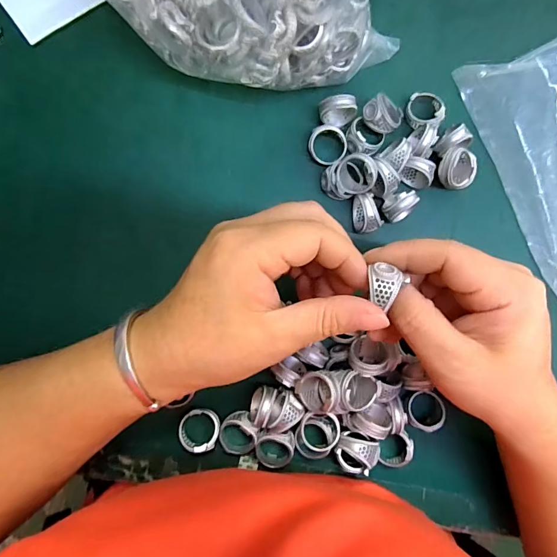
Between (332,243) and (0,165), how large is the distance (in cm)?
21.3

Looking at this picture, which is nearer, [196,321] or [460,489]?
[196,321]

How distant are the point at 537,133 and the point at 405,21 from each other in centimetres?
11.9

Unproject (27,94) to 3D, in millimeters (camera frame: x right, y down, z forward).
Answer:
(-152, -114, 263)

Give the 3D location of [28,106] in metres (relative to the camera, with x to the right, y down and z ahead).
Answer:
(-0.153, -0.107, 0.264)

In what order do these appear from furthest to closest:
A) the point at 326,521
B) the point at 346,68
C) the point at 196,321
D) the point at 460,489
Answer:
the point at 460,489, the point at 346,68, the point at 326,521, the point at 196,321

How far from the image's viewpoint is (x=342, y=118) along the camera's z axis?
0.859ft

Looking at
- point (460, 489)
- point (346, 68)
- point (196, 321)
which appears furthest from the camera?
point (460, 489)

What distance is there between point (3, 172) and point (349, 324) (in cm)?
22.9

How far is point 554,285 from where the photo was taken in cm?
26.8

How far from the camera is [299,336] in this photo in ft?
0.609

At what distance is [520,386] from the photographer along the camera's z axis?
179 mm

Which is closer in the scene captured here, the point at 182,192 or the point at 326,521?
the point at 326,521

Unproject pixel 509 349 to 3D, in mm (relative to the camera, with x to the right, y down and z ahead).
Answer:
(104, 32, 174)

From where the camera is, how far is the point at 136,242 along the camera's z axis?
26.3 centimetres

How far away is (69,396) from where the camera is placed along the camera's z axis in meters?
0.195

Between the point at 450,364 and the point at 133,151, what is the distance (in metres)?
0.224

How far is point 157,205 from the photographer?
10.37 inches

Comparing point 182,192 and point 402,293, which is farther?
point 182,192

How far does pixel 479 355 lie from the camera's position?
0.179m

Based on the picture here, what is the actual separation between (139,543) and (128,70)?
261 millimetres

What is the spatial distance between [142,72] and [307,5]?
0.403 feet

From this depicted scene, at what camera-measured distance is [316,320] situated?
0.186 metres
